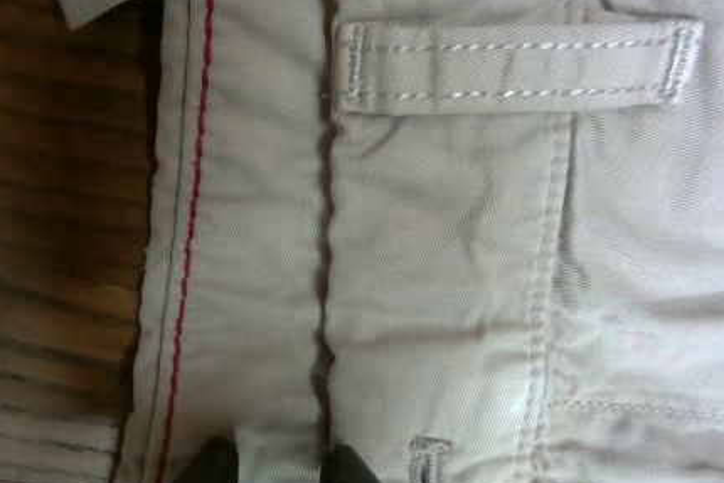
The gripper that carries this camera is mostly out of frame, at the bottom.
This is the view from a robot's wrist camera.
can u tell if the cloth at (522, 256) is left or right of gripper Right
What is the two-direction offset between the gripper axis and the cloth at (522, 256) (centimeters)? 4.3 cm right; 3.3 cm up
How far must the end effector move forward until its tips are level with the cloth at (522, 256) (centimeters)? 1.7 cm
